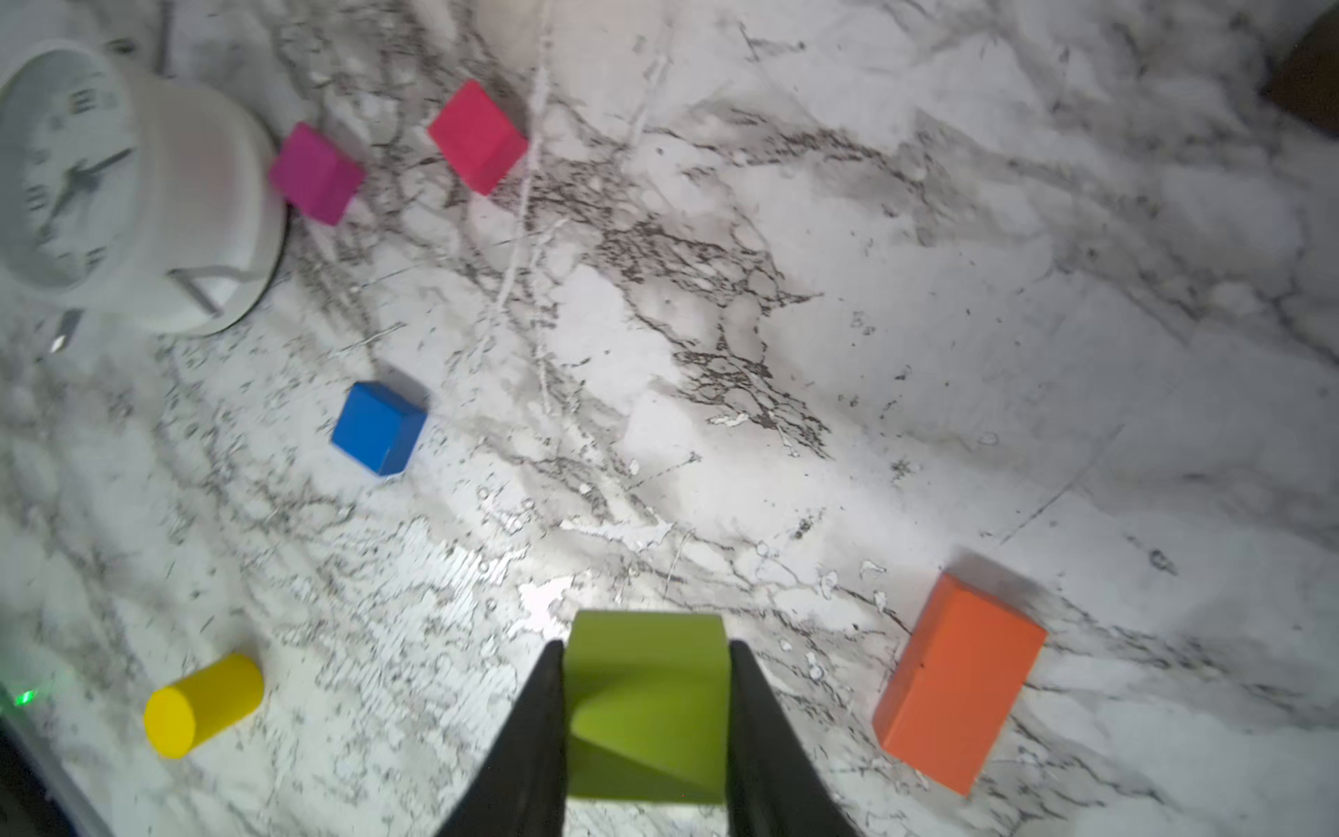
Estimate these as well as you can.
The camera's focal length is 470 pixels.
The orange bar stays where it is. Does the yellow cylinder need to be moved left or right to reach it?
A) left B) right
B)

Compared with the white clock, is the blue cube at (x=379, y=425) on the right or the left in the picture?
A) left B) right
B)

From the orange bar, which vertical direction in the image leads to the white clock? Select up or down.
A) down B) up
B)

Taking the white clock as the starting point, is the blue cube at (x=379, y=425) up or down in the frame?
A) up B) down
B)

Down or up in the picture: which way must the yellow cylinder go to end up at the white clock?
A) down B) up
B)

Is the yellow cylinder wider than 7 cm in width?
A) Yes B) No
B)

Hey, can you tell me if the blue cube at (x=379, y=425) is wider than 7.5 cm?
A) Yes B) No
B)

